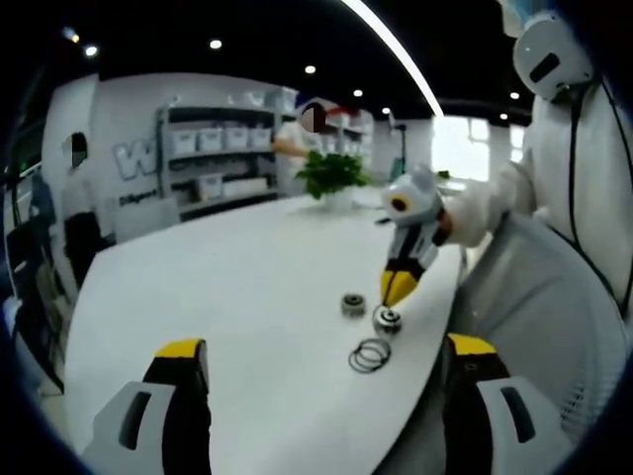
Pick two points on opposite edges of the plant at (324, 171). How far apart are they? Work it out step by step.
True span ≈ 28.6 cm
Opposite edges: (301, 178), (360, 162)
Apparent span = sqrt((360 - 301)^2 + (178 - 162)^2) = 61 px
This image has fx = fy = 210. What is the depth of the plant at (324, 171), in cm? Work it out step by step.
Distance = focal length * true span / apparent span = 210 * 28.6 / 61 = 98.5 cm
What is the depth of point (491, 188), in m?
0.275
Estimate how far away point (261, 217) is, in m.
0.972
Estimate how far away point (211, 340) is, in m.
0.256
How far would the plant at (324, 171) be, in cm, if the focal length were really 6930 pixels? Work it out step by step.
Distance = focal length * true span / apparent span = 6930 * 28.6 / 61 = 3249.1 cm
